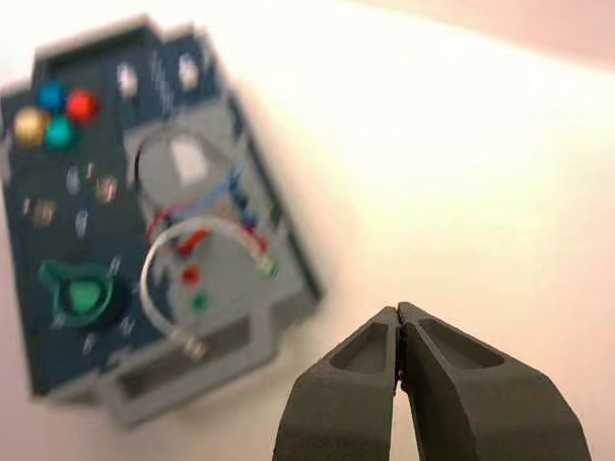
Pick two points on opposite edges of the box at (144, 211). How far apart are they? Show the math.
Real span ≈ 21.7 cm
Edges: (13, 271), (262, 159)
Apparent span = √((262 - 13)² + (271 - 159)²) = 273 px
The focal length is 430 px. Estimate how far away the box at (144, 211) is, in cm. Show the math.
Distance = focal length · real span / apparent span = 430 · 21.7 / 273 = 34.2 cm
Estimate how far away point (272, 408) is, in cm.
35.7
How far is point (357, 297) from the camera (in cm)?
39.6
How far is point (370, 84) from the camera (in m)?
0.507
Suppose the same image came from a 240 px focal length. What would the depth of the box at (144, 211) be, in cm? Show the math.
Distance = focal length · real span / apparent span = 240 · 21.7 / 273 = 19.1 cm
